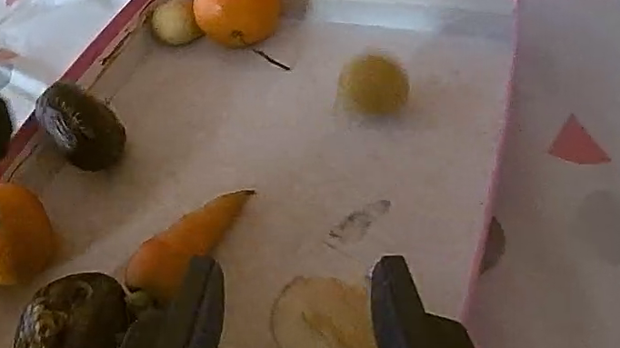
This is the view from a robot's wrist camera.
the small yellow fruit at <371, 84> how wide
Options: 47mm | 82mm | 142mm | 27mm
27mm
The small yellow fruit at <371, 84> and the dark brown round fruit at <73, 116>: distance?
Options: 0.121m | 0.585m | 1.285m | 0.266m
0.121m
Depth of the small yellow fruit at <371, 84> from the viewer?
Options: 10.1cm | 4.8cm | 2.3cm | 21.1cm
21.1cm
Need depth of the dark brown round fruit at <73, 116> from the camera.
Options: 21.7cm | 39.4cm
21.7cm
